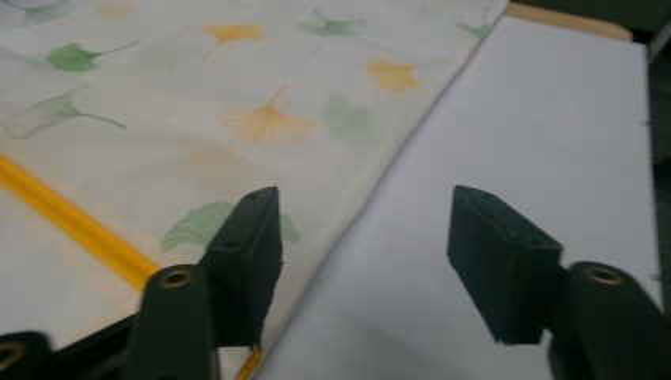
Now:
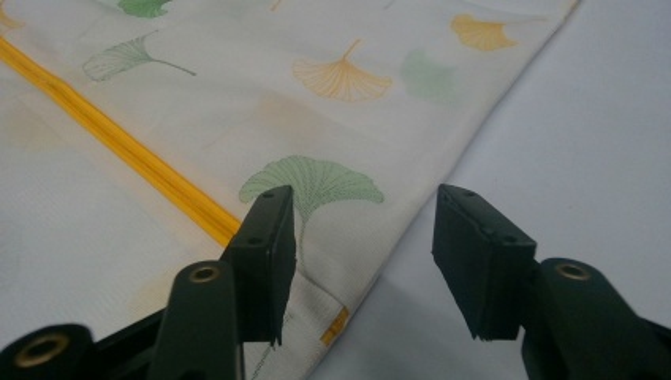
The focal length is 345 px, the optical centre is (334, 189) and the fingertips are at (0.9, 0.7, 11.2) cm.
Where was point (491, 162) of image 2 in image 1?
[402, 194]
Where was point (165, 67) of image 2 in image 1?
[93, 121]
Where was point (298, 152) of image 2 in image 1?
[220, 199]
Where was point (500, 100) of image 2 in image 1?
[411, 136]
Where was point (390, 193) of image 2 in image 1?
[305, 231]
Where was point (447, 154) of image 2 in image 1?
[362, 189]
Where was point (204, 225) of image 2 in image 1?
[128, 276]
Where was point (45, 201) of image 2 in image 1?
out of view
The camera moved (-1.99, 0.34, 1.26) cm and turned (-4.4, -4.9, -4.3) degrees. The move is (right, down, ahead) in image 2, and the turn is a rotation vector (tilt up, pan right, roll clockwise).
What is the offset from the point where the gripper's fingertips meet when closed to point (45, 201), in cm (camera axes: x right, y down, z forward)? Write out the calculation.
Match in image 1: out of view, so can't triangulate
Estimated depth ≈ 16.8 cm
Right of the camera ≈ -14.3 cm
Down from the camera ≈ 0.6 cm
From the fingertips = (right, down, depth) - fingertips = (-14.3, 0.6, 16.8) - (0.9, 0.7, 11.2) = (-15.2, -0.1, 5.6) cm
Would closing now pinch that exact spot? no
